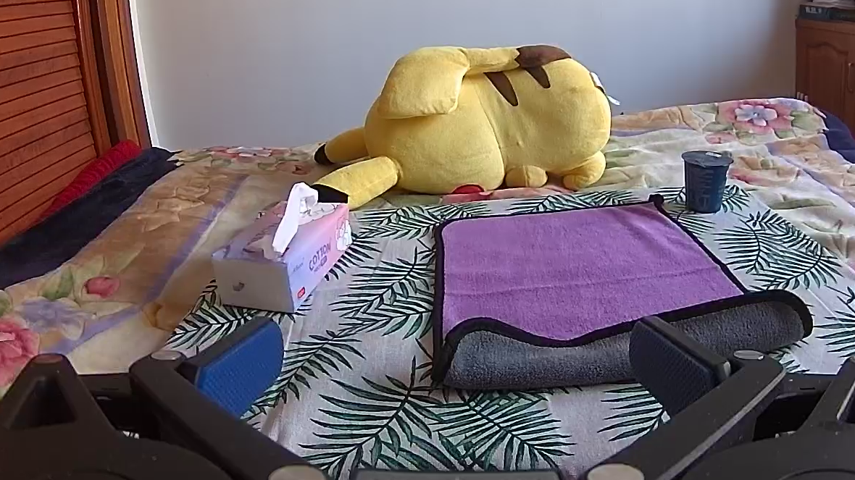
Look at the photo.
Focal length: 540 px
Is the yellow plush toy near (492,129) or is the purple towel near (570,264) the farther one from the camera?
the yellow plush toy
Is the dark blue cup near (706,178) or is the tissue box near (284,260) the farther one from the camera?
the dark blue cup
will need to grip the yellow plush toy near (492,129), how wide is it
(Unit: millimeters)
roughly 221 millimeters
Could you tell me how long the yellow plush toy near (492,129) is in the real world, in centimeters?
roughly 38.1 centimeters
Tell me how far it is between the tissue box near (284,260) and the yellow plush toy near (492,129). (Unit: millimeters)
roughly 428 millimeters
